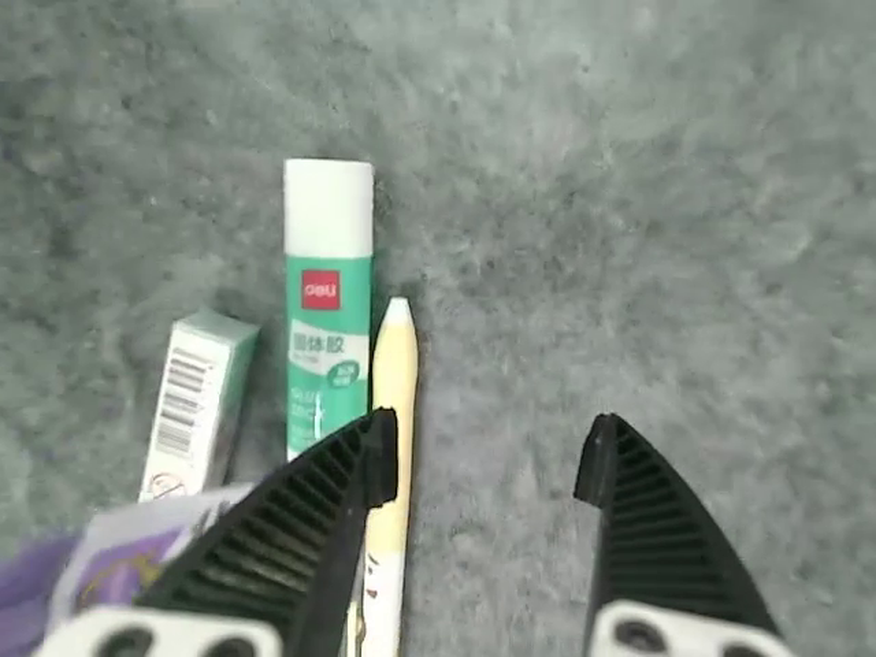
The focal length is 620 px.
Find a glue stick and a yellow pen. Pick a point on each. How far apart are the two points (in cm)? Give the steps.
Glue stick: pixel (326, 301), depth ≈ 14.3 cm
Yellow pen: pixel (390, 368), depth ≈ 15.2 cm
Offset across the image ≈ 2.1 cm
Depth offset = 15.2 - 14.3 = 0.9 cm
Distance = sqrt(offset across the image^2 + depth offset^2) = sqrt(2.1^2 + 0.9^2) = 2.3 cm
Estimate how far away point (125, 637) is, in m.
0.07
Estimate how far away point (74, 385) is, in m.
0.17
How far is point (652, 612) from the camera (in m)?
0.08
